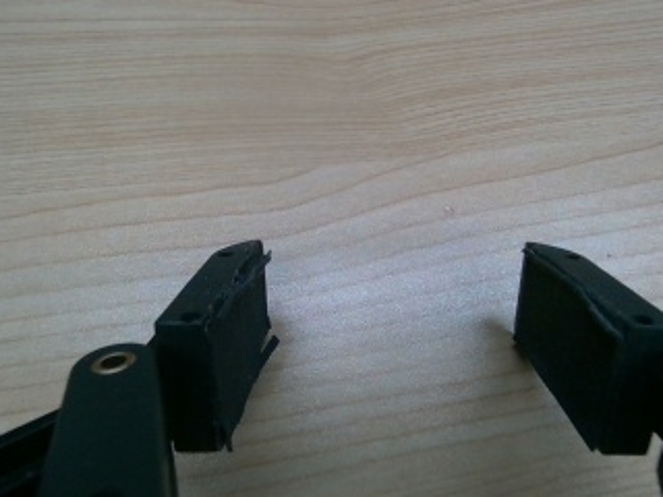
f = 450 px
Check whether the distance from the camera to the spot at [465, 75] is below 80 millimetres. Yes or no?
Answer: no
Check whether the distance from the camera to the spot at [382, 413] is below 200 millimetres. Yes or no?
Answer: yes
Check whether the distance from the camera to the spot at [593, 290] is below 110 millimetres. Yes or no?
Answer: yes
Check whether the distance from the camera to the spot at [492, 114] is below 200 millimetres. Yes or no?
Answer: yes
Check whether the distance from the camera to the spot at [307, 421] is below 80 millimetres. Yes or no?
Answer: no
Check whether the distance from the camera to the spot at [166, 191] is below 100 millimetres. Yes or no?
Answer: no
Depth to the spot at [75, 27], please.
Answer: 171 millimetres
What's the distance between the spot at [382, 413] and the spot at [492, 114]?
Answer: 101 millimetres
